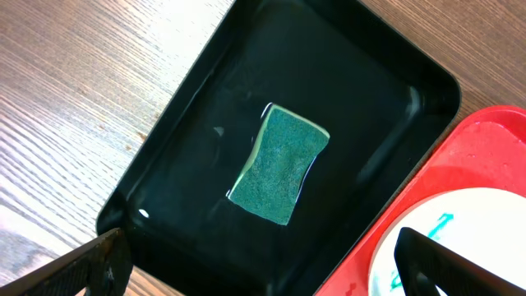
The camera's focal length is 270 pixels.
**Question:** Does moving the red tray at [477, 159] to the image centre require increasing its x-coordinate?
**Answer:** no

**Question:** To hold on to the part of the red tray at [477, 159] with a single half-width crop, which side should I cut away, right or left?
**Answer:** left

